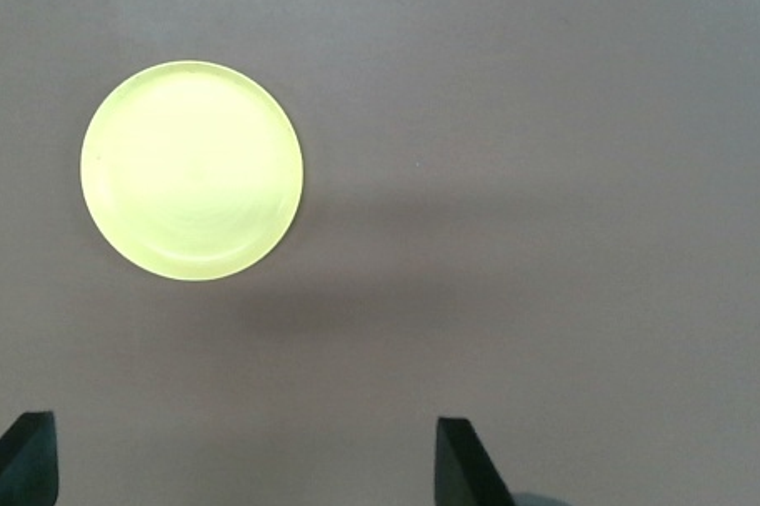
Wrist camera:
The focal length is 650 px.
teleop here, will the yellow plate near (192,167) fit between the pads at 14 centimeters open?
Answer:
no
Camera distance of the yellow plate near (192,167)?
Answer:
about 55.4 centimeters
